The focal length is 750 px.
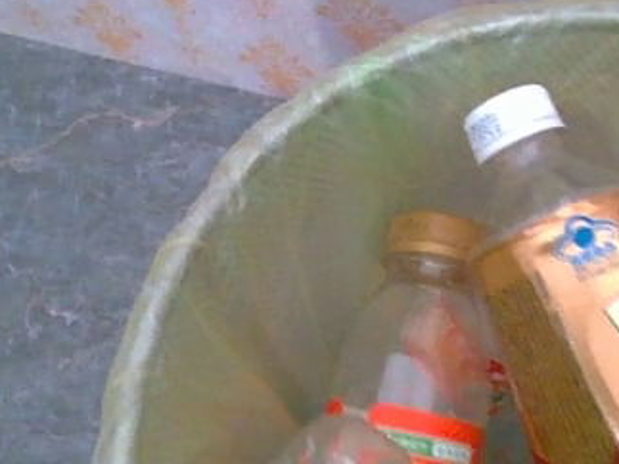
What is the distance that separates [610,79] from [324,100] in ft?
0.32

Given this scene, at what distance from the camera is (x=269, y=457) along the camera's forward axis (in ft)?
0.79

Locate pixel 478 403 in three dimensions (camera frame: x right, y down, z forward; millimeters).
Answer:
(60, 61, 259)

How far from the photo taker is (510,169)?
0.767ft

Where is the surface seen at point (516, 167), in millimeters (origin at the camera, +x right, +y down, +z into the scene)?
(65, -20, 232)

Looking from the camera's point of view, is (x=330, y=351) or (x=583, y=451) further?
(x=330, y=351)

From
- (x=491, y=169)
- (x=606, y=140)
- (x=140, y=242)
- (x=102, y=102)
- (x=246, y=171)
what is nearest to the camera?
(x=246, y=171)

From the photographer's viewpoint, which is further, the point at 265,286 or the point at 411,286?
the point at 411,286

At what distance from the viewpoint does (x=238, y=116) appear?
602 mm

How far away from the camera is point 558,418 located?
0.699ft

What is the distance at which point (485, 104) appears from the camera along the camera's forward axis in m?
0.24

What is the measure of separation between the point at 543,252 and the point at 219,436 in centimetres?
10.8

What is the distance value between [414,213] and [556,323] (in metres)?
0.08

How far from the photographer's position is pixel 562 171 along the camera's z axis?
22.5 cm

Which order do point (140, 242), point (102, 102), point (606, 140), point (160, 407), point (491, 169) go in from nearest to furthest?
point (160, 407) → point (491, 169) → point (606, 140) → point (140, 242) → point (102, 102)

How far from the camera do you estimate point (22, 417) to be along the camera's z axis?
0.50 meters

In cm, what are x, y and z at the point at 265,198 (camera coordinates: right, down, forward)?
(-1.2, -0.9, 22.6)

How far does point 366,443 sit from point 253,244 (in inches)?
2.82

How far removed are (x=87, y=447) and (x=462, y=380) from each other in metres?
0.30

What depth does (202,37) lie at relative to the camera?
22.99 inches

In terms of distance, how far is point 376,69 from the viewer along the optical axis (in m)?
0.23

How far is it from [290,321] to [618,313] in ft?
0.35

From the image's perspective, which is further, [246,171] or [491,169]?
[491,169]
